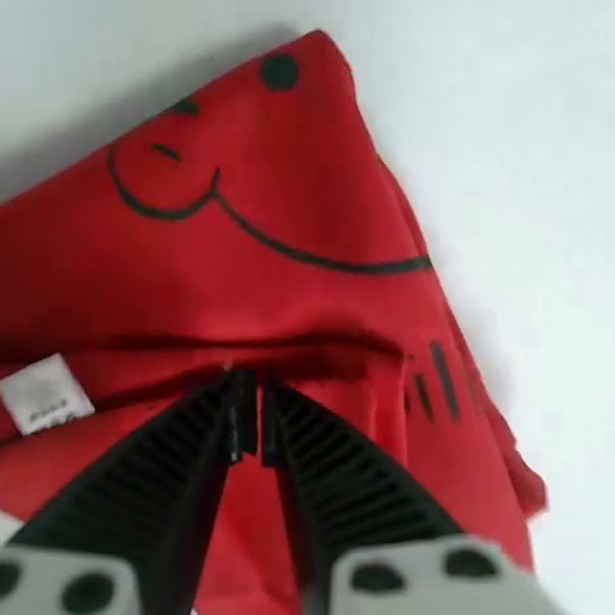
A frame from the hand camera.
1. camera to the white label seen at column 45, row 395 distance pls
around 14.3cm
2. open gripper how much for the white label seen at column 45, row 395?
around 1.8cm
